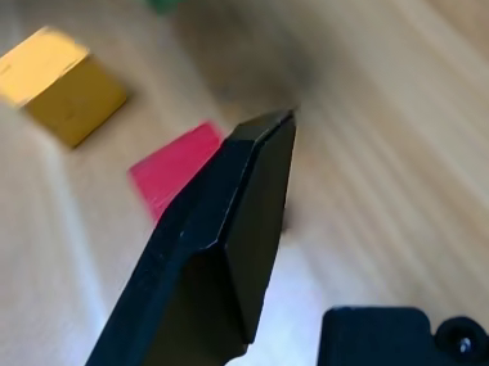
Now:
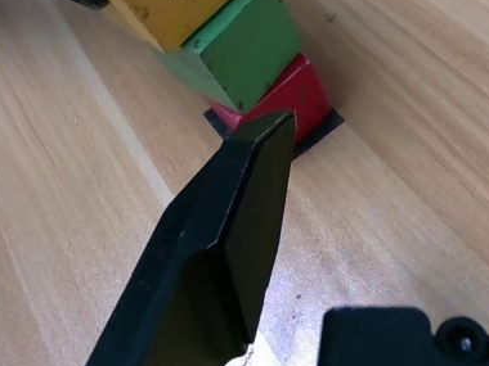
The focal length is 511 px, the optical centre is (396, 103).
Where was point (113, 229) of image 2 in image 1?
[31, 315]
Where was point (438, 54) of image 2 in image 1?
[396, 167]
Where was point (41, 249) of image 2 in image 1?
out of view
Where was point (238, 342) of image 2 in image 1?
on the gripper
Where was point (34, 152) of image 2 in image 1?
out of view
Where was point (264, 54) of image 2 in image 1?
hidden
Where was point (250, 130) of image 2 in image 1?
on the gripper
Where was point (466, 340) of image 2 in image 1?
on the gripper
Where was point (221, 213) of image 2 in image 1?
on the gripper
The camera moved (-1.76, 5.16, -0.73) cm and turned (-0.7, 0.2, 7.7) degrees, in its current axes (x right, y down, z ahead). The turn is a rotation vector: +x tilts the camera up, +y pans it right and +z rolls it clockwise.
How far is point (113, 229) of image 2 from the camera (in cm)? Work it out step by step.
Match in image 1: (31, 315)
Lens distortion: small
With the camera's turn undone = (31, 315) rotated by (0.7, -0.2, -7.7) degrees = (62, 355)
Parallax in y = 355 - 229 = 126 px
Pixels from centre = 355 - 103 = 252 px
Depth = (focal length × move down - pixels from centre × move ahead) / parallax = (511 × 5.16 - 252 × (-0.73)) / 126 = (2636.76 - (-183.96)) / 126 = 2820.72 / 126 = 22.4 cm
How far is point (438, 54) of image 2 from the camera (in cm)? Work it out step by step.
Match in image 1: (396, 167)
Lens distortion: small
With the camera's turn undone = (396, 167) rotated by (0.7, -0.2, -7.7) degrees = (402, 160)
Parallax in y = 160 - 54 = 106 px
Pixels from centre = 160 - 103 = 57 px
Depth = (focal length × move down - pixels from centre × move ahead) / parallax = (511 × 5.16 - 57 × (-0.73)) / 106 = (2636.76 - (-41.61)) / 106 = 2678.37 / 106 = 25.3 cm
